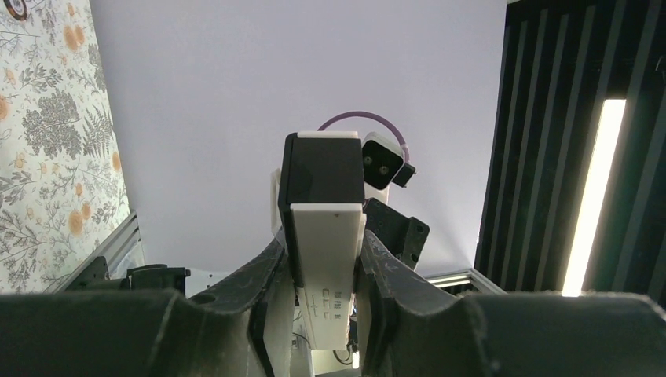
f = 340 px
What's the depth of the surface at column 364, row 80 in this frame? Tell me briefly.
About 0.822 m.
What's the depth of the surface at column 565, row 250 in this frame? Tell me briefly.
About 2.243 m.
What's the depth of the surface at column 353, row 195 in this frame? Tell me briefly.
About 0.089 m.
